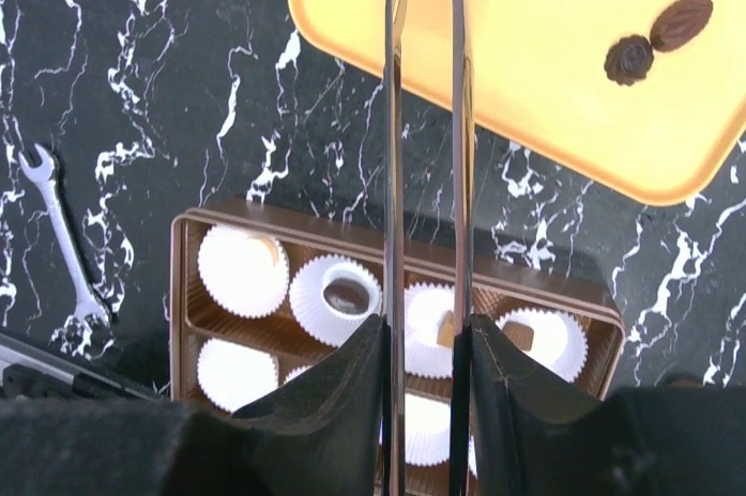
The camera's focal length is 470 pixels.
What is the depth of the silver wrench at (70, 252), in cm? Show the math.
Physical size ≈ 14.4 cm
Edge pixels: (38, 164), (94, 318)
Apparent size = √((94 − 38)² + (318 − 164)²) = 164 px
Depth = focal length × physical size ÷ apparent size = 470 × 14.4 ÷ 164 = 41.3 cm
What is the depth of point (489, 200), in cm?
34.2
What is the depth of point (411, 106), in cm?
33.1
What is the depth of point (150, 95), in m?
0.360
